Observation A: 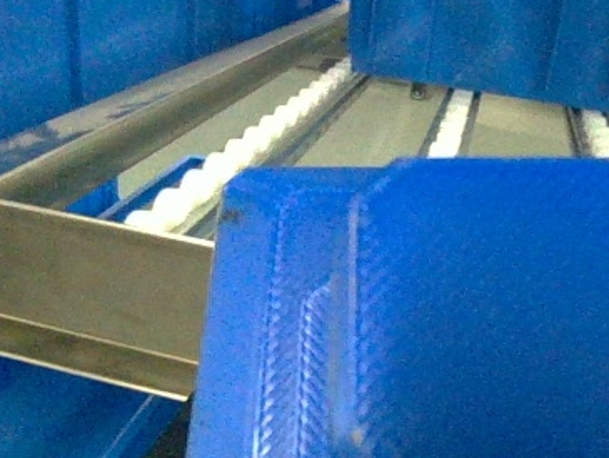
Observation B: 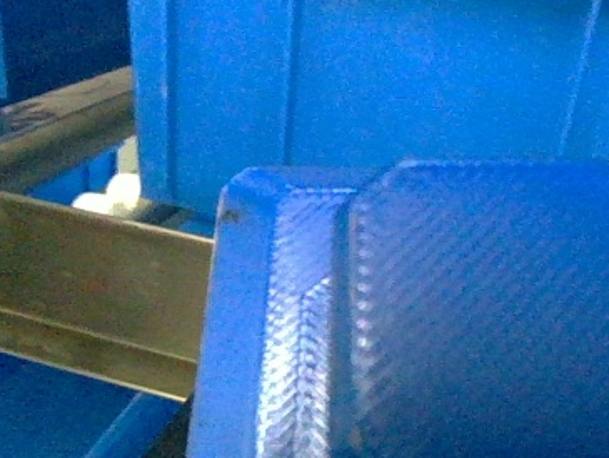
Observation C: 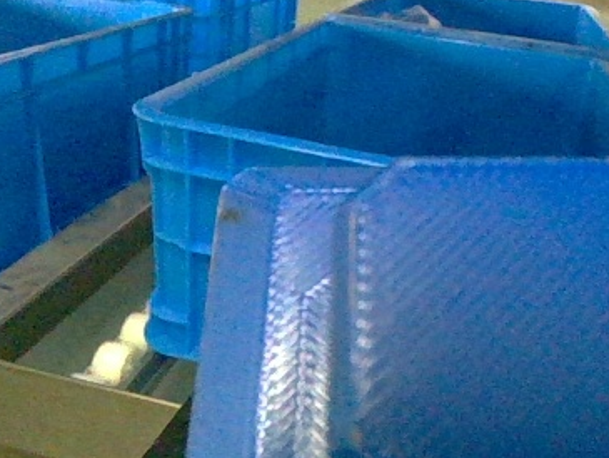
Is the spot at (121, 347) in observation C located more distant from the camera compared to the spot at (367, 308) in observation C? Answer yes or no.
yes

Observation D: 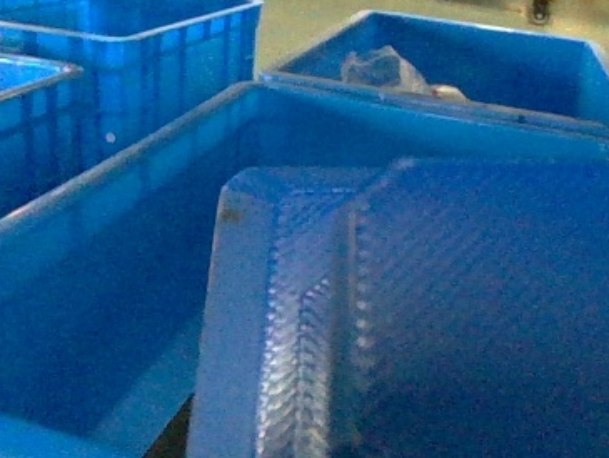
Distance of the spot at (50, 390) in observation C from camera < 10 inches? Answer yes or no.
no

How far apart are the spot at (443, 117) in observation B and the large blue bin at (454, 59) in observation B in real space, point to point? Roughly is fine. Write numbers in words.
one inch

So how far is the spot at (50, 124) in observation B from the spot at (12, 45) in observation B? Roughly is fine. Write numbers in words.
four inches

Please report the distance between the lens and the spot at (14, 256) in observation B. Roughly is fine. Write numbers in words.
fourteen inches

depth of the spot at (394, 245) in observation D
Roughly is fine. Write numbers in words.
three inches

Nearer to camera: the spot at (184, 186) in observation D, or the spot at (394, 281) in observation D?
the spot at (394, 281) in observation D

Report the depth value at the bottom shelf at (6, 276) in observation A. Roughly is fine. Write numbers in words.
fifteen inches

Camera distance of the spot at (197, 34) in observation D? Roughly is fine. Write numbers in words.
thirty-four inches

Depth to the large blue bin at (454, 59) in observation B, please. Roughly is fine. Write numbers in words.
twelve inches

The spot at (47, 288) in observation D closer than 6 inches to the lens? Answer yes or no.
no

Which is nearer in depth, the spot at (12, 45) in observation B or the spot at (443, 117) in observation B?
the spot at (443, 117) in observation B

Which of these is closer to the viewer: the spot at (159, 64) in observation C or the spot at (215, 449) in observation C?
the spot at (215, 449) in observation C

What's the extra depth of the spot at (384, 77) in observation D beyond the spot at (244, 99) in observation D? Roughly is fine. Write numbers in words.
eight inches

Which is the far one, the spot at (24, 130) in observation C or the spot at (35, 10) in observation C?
the spot at (35, 10) in observation C

